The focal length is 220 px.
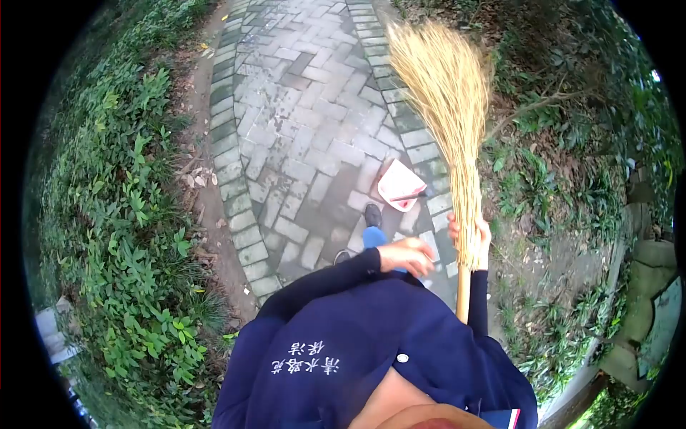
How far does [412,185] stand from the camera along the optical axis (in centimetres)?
139.5

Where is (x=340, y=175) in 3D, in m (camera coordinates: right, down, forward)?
(-0.115, -0.310, 1.392)

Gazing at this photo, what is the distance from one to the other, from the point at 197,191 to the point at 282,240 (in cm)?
89.6

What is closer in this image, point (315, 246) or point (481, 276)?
point (481, 276)

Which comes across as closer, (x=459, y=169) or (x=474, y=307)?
(x=474, y=307)

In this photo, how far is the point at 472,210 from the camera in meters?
0.453

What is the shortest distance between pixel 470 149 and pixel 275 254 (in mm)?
1306

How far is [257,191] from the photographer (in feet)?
4.611

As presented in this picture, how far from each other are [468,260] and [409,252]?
133mm

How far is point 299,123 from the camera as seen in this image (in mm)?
1404

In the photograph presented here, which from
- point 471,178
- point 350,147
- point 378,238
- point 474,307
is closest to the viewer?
point 474,307

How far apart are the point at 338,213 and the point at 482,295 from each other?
107.0 centimetres

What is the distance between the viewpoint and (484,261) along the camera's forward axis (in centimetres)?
45.0

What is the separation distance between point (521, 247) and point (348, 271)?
182.7 centimetres

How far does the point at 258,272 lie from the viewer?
1429 millimetres

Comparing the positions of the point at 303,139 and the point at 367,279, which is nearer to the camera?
the point at 367,279

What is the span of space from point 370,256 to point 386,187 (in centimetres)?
93.9

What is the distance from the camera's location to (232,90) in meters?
1.434

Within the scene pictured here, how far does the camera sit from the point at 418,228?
1433 millimetres

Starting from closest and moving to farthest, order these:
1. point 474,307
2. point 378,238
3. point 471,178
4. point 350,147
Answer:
point 474,307
point 471,178
point 378,238
point 350,147

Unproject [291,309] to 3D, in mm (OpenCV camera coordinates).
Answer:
(-123, 156, 367)

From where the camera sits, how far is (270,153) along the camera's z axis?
4.615 ft

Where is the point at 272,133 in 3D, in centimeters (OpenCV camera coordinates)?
(-62.3, -65.2, 140.9)
